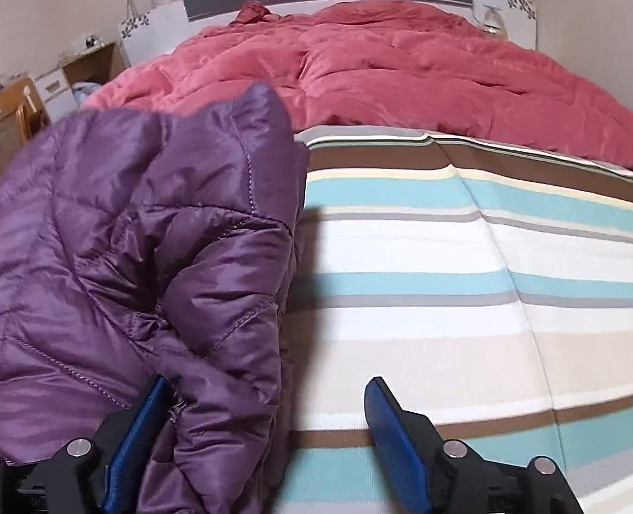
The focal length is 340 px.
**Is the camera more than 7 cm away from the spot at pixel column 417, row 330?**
Yep.

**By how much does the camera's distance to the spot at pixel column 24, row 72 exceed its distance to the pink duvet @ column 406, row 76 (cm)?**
82.9 cm.

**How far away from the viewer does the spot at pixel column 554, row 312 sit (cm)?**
17.0 cm.

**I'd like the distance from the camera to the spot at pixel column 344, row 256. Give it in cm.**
20.6 cm.

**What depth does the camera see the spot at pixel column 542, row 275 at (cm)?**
19.1 cm.

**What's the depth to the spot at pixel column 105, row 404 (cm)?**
9.3 cm.

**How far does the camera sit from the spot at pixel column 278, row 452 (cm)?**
11.4 cm.

